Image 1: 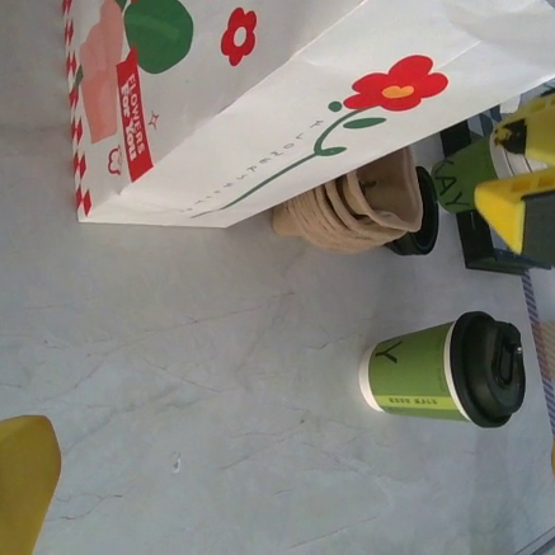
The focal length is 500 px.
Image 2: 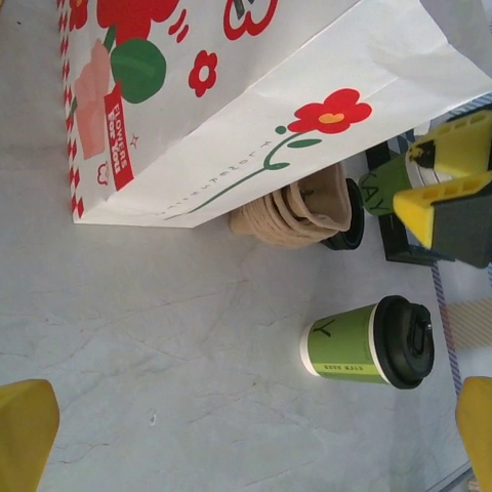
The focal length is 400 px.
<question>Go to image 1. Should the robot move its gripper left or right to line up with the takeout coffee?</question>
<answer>Right</answer>
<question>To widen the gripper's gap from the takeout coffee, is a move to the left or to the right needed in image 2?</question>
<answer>Left</answer>
